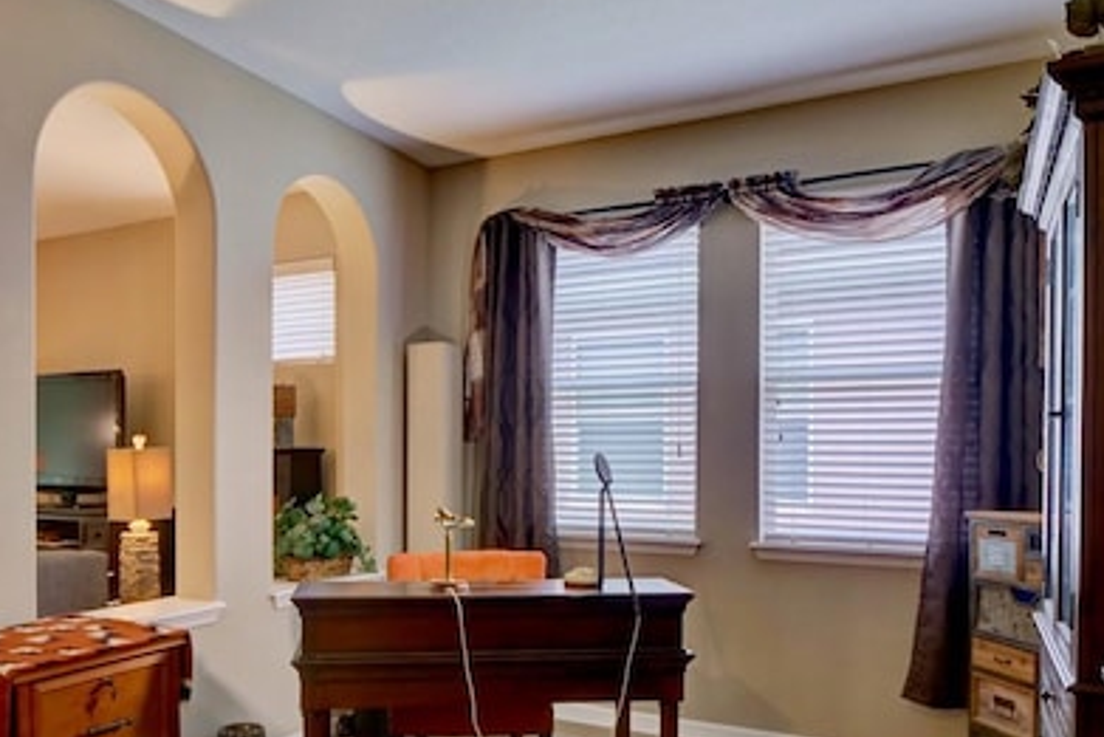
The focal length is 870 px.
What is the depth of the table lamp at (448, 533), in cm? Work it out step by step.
Edges: (458, 513), (442, 585)
Actual span ≈ 22.8 cm
Span in pixels = √((458 − 442)² + (585 − 513)²) = 74 px
Depth = focal length × actual span ÷ span in pixels = 870 × 22.8 ÷ 74 = 268.1 cm
